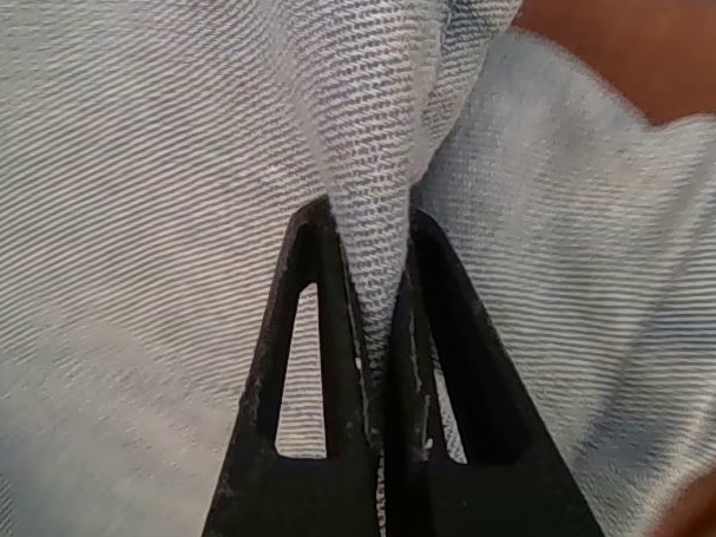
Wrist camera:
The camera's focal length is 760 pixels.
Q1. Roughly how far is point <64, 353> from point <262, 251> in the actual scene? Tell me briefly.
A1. About 4.9 centimetres.

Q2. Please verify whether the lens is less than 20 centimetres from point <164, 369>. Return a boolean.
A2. true

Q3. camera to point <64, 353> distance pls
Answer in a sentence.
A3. I'd say 15.8 centimetres.

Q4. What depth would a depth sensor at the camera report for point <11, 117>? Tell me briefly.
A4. Close to 15.2 centimetres.

